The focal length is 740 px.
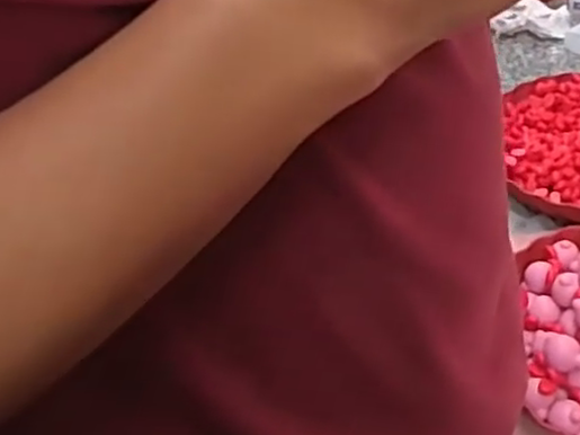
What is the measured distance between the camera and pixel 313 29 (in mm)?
202

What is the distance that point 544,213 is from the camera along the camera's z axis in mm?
743

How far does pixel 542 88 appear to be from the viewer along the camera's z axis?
2.799 ft

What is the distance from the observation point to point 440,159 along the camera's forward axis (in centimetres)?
30.4

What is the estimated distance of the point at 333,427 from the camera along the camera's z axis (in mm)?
349

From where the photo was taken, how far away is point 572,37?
97.2 centimetres

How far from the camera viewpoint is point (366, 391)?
1.153ft

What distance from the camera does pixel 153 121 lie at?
20.1cm

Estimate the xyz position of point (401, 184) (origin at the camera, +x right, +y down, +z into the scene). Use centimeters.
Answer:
(4.6, -1.4, 29.9)

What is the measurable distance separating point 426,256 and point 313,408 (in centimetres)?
8.5

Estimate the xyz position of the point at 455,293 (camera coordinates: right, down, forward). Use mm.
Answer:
(81, 37, 353)

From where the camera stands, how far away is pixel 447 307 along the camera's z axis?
1.164ft

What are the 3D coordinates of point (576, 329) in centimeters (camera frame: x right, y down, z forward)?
(23.8, 9.4, 58.4)
